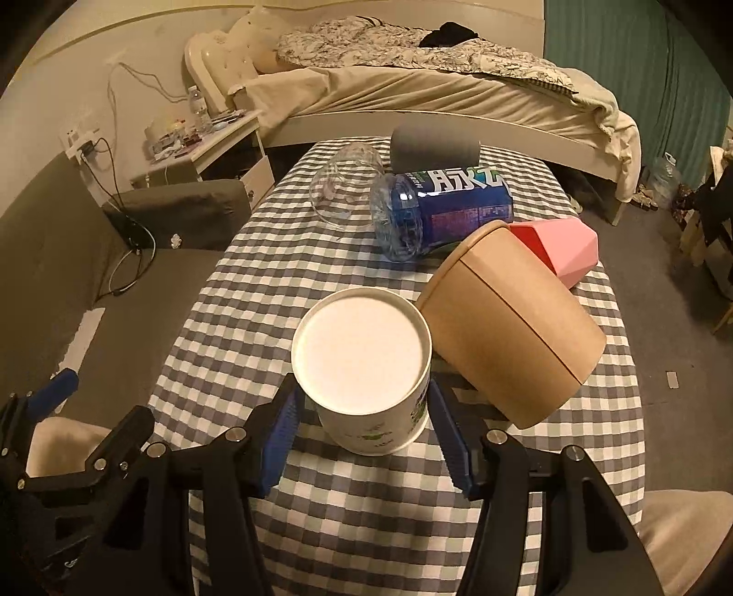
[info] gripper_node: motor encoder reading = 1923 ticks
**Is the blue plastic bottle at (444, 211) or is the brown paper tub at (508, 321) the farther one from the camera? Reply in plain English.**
The blue plastic bottle is the farther one.

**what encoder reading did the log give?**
the log gave a reading of 1923 ticks.

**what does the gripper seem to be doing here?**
it seems to be grasping a white paper cup on the table.

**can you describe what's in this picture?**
a gripper is around a white paper cup on a checked tablecloth, with a brown paper tub, a blue-labelled bottle and a few other things nearby, and a bed in the background.

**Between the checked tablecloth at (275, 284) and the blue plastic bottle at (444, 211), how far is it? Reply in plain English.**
Estimated: 15.0 cm.

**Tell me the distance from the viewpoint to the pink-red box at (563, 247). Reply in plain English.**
15.8 cm or so.

